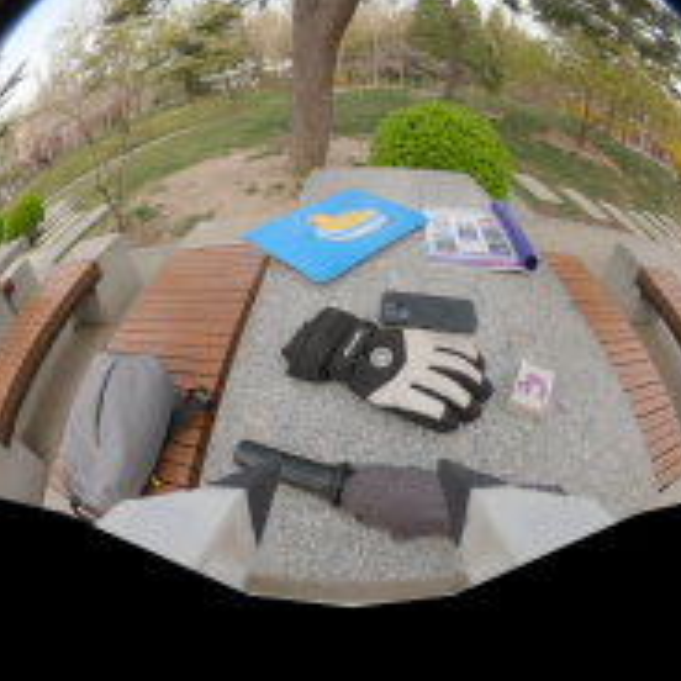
Does the camera see the tree trunk at pixel x=323, y=49 at a greater distance than the spot at x=538, y=460? (Y/N)
Write "n/a" for anything that's not in the picture. -> Y.
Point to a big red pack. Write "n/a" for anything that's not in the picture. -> n/a
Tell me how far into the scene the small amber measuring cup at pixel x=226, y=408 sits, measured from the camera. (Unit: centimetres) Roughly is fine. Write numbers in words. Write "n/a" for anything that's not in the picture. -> n/a
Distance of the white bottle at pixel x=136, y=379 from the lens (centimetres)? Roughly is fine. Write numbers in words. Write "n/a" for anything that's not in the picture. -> n/a
Compare the pamphlet at pixel x=475, y=238 with the spot at x=390, y=149: which one is closer to the camera? Write "n/a" for anything that's not in the picture. -> The pamphlet at pixel x=475, y=238.
Point to a round green bush. Write "n/a" for anything that's not in the picture. -> x=442, y=142
